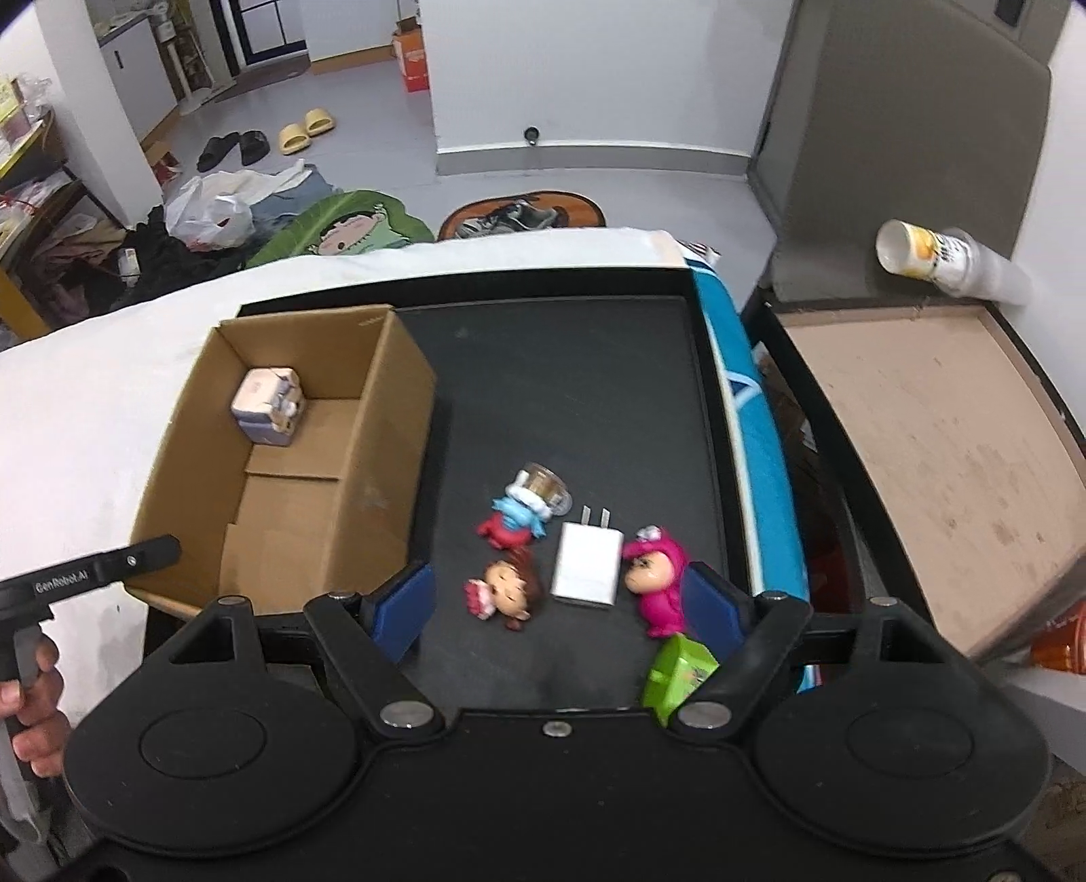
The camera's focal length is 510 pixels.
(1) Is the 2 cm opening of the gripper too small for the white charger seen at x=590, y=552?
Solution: Yes.
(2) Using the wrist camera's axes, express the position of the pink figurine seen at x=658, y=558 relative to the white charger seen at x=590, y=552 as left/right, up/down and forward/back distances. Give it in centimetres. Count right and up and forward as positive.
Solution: 4, 0, -2
